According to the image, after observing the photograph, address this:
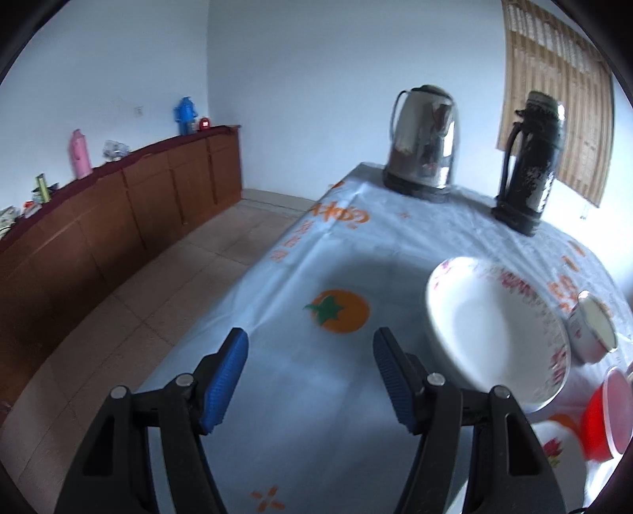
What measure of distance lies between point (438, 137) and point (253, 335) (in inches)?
18.56

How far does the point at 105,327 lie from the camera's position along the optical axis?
3.466 ft

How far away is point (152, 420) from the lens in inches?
2.29

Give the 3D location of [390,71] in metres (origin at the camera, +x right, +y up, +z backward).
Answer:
(0.555, 1.367, -1.174)

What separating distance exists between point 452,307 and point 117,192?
171.2 centimetres

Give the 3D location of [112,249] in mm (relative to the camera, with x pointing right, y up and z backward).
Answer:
(-1301, 141, -1210)

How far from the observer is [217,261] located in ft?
5.195

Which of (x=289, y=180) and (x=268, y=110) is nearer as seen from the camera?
(x=268, y=110)

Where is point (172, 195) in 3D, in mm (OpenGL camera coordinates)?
(-1034, 564, -1555)

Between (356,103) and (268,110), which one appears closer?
(356,103)

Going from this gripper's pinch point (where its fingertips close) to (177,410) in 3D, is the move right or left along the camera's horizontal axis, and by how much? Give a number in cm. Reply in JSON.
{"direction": "left", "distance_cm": 4.0}

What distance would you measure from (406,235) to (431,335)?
0.668ft

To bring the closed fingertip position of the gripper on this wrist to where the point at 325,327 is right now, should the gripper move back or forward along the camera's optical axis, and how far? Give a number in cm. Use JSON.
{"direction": "forward", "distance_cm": 6.9}

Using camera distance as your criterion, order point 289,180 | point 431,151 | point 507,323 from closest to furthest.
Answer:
point 507,323
point 431,151
point 289,180

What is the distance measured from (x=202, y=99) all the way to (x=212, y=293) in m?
1.971

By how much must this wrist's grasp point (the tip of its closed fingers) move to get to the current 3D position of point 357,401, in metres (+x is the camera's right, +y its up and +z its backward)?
(0.033, -0.056, -0.017)

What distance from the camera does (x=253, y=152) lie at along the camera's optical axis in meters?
2.043

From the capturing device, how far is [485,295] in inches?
8.05

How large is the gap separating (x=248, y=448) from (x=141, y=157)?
1779 mm

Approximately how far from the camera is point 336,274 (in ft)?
0.831

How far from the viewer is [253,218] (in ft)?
6.787

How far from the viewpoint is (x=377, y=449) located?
0.120m

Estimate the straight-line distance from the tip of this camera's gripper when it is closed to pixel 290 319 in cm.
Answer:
7.7

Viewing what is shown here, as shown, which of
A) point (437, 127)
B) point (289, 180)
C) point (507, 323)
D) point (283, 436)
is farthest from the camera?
point (289, 180)

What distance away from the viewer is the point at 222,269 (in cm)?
152.2

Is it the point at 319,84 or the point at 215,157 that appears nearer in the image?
the point at 319,84

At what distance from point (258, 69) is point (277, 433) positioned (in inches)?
91.16
